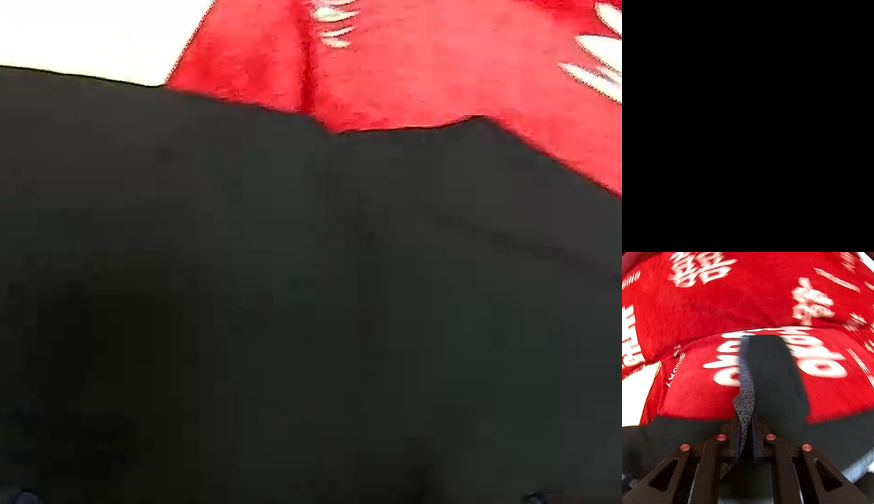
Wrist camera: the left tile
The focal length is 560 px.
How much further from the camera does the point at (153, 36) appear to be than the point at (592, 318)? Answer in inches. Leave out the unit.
3.7

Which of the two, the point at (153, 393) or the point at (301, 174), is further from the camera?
point at (301, 174)

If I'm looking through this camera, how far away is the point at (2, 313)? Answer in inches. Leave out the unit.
4.5

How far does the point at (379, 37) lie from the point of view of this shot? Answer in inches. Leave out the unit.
13.0

